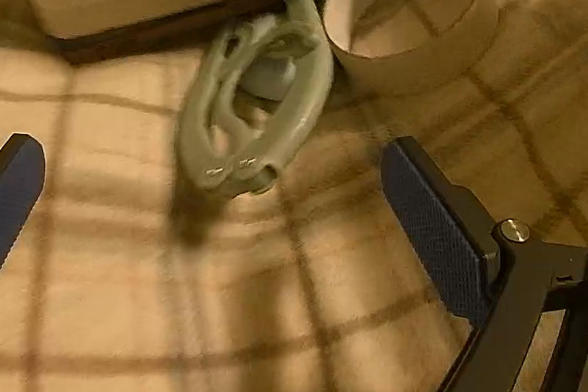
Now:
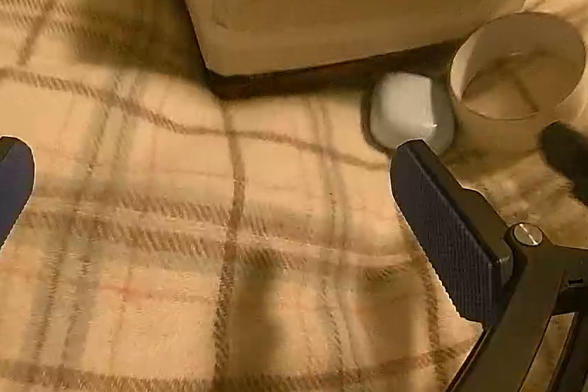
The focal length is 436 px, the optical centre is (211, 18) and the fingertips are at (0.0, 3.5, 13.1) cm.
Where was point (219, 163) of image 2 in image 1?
[45, 129]
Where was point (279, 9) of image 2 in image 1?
out of view
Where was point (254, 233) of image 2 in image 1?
[73, 201]
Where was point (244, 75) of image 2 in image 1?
[84, 35]
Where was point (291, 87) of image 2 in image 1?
[153, 43]
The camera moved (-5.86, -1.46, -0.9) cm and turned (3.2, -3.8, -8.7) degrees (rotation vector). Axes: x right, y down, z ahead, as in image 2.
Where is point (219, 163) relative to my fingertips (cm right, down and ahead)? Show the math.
Match in image 1: (45, 129)
Lens distortion: too large to triangulate
Estimated depth ≈ 15.2 cm
Right of the camera = (x - centre x) · depth / focal length = (219 - 211) · 15.2 / 436 = 0.3 cm
Down from the camera = (y - centre y) · depth / focal length = (163 - 18) · 15.2 / 436 = 5.1 cm
Offset = (right, down, depth) - fingertips = (0.3, 5.1, 15.2) - (0.0, 3.5, 13.1) = (0.3, 1.6, 2.1) cm
Is that point where the fingertips would close? no
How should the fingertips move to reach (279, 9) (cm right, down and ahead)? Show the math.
Match in image 1: out of view, so can't triangulate
Estimated depth ≈ 17.2 cm
Right of the camera = (x - centre x) · depth / focal length = (279 - 211) · 17.2 / 436 = 2.7 cm
Down from the camera = (y - centre y) · depth / focal length = (9 - 18) · 17.2 / 436 = -0.4 cm
Offset = (right, down, depth) - fingertips = (2.7, -0.4, 17.2) - (0.0, 3.5, 13.1) = (2.7, -3.9, 4.1) cm
Is that point where the fingertips would close? no
